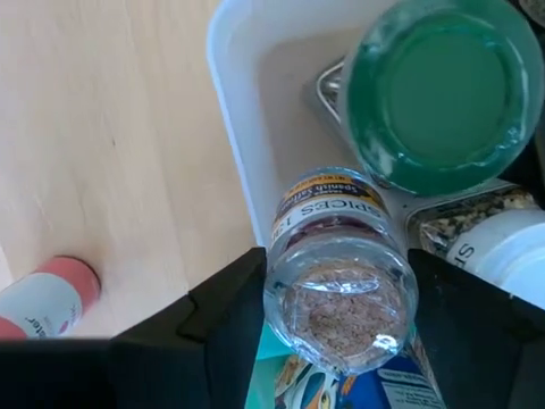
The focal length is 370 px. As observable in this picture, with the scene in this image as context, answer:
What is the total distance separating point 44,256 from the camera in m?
0.21

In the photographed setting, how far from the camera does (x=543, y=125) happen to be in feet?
0.34

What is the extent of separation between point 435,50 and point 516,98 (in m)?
0.02

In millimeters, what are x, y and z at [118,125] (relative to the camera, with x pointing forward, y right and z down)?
(192, -76, -40)

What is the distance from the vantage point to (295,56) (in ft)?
0.59

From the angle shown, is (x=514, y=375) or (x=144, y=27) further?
(x=144, y=27)

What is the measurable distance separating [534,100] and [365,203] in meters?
0.05

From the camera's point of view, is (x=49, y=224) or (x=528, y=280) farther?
(x=49, y=224)

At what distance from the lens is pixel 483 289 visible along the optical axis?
0.07m

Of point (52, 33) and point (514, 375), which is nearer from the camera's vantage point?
point (514, 375)

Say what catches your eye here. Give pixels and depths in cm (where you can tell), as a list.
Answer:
- spice jar (336,267): 8.6 cm
- clear bin (234,125)
- white-capped jar (541,267): 8.8 cm
- green-lidded jar (444,92): 7.8 cm

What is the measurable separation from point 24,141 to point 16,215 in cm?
4.0

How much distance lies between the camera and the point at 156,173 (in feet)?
0.65

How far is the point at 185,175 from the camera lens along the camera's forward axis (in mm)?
198

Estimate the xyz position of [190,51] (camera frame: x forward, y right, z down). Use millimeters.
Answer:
(181, -39, -74)

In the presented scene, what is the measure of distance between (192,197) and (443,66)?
149 mm

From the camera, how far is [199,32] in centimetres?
17.8

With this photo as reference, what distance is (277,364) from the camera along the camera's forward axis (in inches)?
8.46
